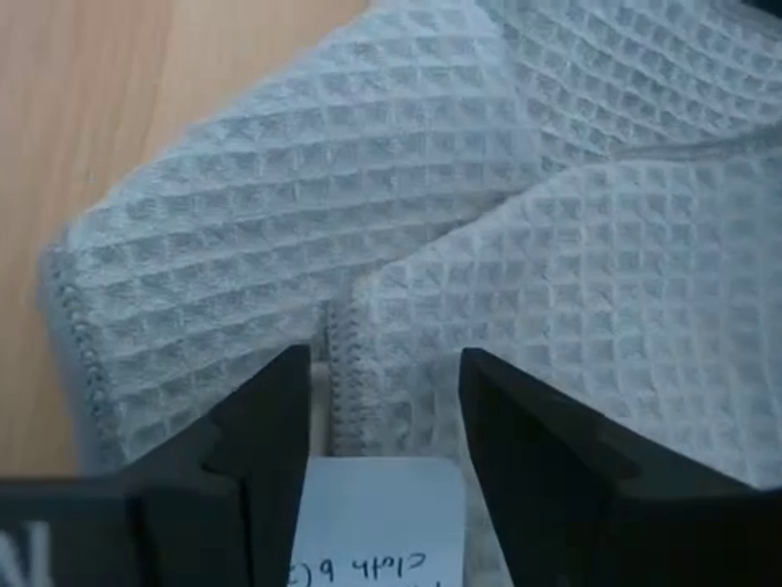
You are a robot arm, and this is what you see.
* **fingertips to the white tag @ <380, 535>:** 0 millimeters right, then 29 millimeters down, then 12 millimeters back
